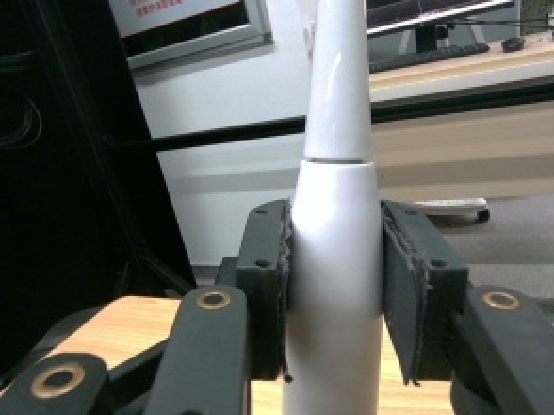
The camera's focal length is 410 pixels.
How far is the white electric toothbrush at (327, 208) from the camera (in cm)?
9.5
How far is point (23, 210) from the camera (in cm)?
126.4
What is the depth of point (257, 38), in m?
1.311
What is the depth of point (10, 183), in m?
1.229
